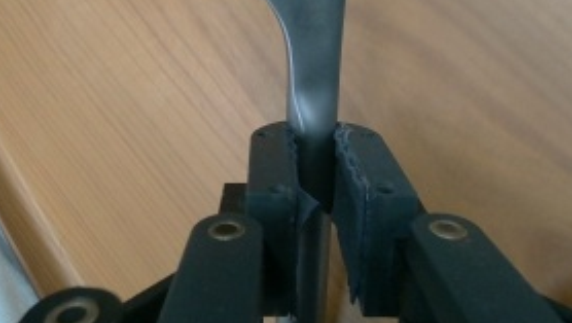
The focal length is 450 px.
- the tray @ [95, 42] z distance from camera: 17.4 cm
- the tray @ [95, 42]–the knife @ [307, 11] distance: 12.7 cm
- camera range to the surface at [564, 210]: 11.6 cm
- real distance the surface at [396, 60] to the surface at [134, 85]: 9.6 cm
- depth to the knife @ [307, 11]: 7.7 cm
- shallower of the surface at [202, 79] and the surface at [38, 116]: The surface at [202, 79]
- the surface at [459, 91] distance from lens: 12.5 cm
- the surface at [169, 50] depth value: 16.1 cm
